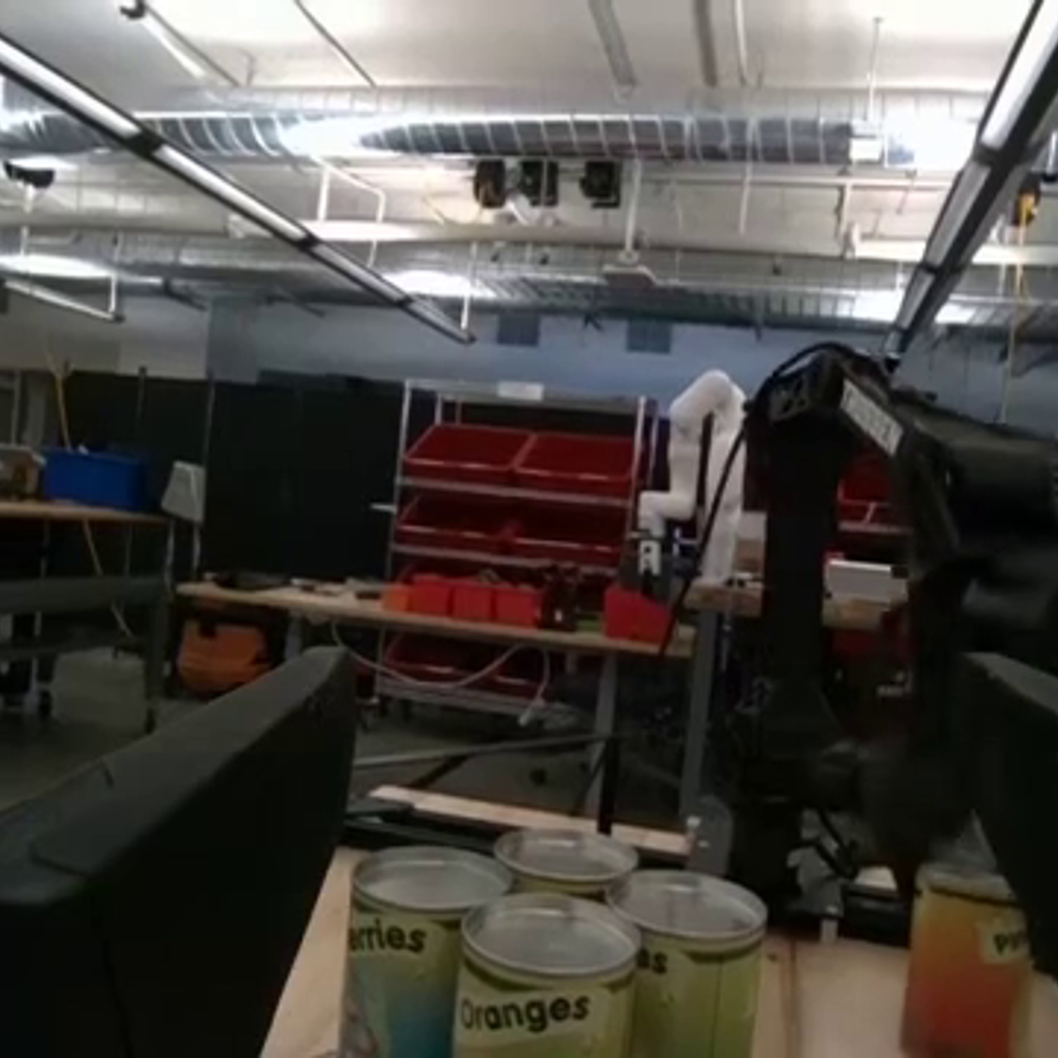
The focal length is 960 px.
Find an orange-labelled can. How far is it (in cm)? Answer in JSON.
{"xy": [968, 983], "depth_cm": 54.3}
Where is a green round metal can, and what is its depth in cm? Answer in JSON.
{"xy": [697, 915], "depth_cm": 38.4}
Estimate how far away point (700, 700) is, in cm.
310.3
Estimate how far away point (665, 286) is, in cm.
508.3
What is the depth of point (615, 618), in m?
3.20
